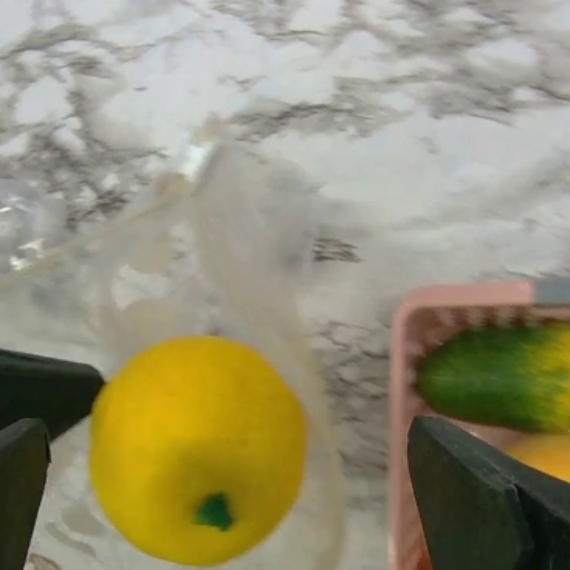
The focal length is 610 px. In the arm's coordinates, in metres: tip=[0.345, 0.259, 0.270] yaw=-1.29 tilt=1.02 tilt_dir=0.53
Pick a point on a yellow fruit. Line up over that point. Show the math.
Yellow fruit: pixel (200, 443)
Going straight down, the gripper lands at: (300, 423)
Gap right in the picture ~ -0.025 m
Gap up in the picture ~ -0.005 m
Picture right, in the arm's axes = (cos(yaw), sin(yaw)) = (cos(-1.29), sin(-1.29)) = (0.277, -0.961)
Picture up, in the arm's axes = (-sin(yaw), cos(yaw)) = (0.961, 0.277)
Move = gap right * picture right + gap up * picture up = -0.025 * (0.277, -0.961) + (-0.005) * (0.961, 0.277) = (-0.012, 0.023) m
Goal = tip + move = (0.345, 0.259) + (-0.012, 0.023) = (0.333, 0.282) m
Length of the move = sqrt((-0.012)**2 + 0.023**2) = 0.026 m
Lined up before the move (within 0.02 m)? 0.026 >= 0.02, so no
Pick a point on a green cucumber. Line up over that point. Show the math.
Green cucumber: pixel (532, 377)
Going straight down, the gripper lands at: (300, 423)
Gap right in the picture ~ 0.079 m
Gap up in the picture ~ 0.020 m
Picture right, in the arm's axes = (cos(yaw), sin(yaw)) = (cos(-1.29), sin(-1.29)) = (0.277, -0.961)
Picture up, in the arm's axes = (-sin(yaw), cos(yaw)) = (0.961, 0.277)
Move = gap right * picture right + gap up * picture up = 0.079 * (0.277, -0.961) + 0.020 * (0.961, 0.277) = (0.041, -0.070) m
Goal = tip + move = (0.345, 0.259) + (0.041, -0.070) = (0.386, 0.189) m
Length of the move = sqrt(0.041**2 + (-0.070)**2) = 0.081 m
Lined up before the move (within 0.02 m)? 0.081 >= 0.02, so no
